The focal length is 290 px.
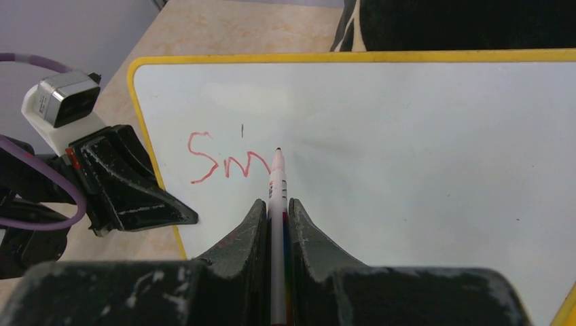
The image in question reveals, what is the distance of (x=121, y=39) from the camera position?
26.54 inches

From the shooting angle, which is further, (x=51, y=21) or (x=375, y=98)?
(x=51, y=21)

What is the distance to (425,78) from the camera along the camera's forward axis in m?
0.171

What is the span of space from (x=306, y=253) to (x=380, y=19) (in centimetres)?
28.8

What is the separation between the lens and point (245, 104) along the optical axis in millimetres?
220

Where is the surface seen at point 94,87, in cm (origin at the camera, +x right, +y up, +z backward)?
(-17.5, 7.1, -26.3)

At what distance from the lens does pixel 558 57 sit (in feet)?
0.483

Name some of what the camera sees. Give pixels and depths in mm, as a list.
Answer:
- marker (277, 183): 161 mm
- whiteboard (407, 170): 201 mm

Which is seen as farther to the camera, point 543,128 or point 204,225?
point 204,225

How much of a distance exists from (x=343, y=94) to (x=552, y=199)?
14.5 centimetres

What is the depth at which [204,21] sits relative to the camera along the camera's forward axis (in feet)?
2.069

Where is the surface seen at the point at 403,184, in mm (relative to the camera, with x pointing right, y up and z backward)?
(81, -14, -207)

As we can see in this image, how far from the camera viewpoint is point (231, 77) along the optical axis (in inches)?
8.37

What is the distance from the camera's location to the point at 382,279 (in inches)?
1.29

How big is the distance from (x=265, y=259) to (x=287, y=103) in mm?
127

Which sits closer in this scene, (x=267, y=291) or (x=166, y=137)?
(x=267, y=291)

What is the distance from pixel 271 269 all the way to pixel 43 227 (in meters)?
0.290

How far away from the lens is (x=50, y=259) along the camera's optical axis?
0.318m
